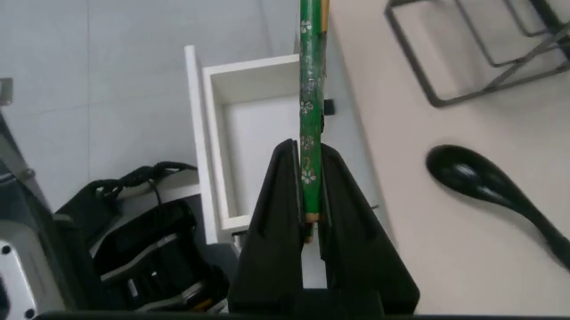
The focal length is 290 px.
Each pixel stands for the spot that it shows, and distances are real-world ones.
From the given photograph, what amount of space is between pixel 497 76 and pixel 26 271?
474mm

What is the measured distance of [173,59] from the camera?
3.870 ft

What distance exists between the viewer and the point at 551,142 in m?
0.281

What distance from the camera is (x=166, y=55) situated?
1.185 metres

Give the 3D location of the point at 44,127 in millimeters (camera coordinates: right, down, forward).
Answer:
(-952, -114, 1143)

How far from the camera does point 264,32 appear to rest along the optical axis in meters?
1.184

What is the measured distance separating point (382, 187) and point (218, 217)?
13.51 inches

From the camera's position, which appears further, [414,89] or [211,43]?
[211,43]

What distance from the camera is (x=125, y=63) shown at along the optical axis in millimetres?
1190

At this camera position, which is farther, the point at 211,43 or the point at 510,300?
the point at 211,43

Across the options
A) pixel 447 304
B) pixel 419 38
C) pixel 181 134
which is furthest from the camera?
pixel 181 134

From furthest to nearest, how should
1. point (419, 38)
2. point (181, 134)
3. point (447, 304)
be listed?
point (181, 134) → point (419, 38) → point (447, 304)

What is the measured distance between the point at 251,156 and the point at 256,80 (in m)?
0.168

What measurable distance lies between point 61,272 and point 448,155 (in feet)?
1.247

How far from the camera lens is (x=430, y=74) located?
278 mm

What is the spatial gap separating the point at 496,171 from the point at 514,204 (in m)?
0.029

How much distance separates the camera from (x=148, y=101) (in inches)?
44.93

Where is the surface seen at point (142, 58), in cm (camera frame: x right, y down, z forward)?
(-58.0, -40.5, 119.1)

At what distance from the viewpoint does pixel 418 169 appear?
0.842ft

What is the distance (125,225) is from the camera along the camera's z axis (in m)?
0.803

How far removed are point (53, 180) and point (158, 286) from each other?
673 mm

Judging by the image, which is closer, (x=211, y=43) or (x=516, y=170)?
(x=516, y=170)

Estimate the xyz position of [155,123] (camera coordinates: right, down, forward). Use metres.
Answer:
(-0.496, -0.129, 1.118)
